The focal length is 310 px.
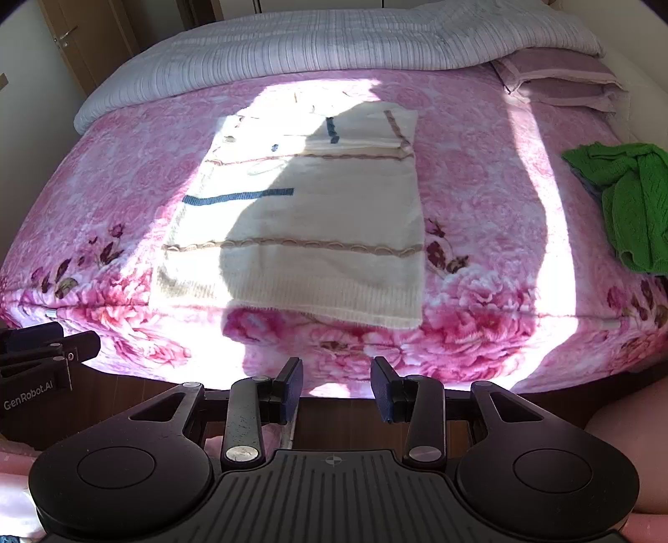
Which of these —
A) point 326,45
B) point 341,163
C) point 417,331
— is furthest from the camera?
point 326,45

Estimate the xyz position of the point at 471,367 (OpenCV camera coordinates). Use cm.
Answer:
(25.3, 16.1, 45.8)

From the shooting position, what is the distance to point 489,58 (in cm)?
65.7

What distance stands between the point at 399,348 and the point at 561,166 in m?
0.579

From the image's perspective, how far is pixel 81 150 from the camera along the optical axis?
777 millimetres

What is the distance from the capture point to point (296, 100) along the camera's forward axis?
2.253 feet

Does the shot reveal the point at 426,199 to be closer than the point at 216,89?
Yes

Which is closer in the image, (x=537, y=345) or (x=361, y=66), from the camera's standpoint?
(x=537, y=345)

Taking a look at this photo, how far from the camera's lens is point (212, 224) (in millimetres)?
500

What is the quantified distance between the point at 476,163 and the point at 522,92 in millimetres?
453

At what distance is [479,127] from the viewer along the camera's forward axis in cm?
58.9

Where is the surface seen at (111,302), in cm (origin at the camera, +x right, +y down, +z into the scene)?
(-38.2, 5.2, 45.0)

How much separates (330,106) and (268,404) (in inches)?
28.35

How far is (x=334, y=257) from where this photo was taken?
432 mm

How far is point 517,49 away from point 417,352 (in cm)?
92.7

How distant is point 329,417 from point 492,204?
0.801 m

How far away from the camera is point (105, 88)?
0.857 metres

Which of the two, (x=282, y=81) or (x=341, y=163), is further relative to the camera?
(x=282, y=81)

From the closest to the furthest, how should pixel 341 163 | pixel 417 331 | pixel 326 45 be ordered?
pixel 417 331 < pixel 341 163 < pixel 326 45

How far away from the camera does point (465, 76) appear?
72.1 cm

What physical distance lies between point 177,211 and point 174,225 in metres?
0.035

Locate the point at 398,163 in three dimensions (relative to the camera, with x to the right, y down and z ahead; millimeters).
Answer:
(139, -204, 527)

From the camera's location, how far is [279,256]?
44.3 centimetres
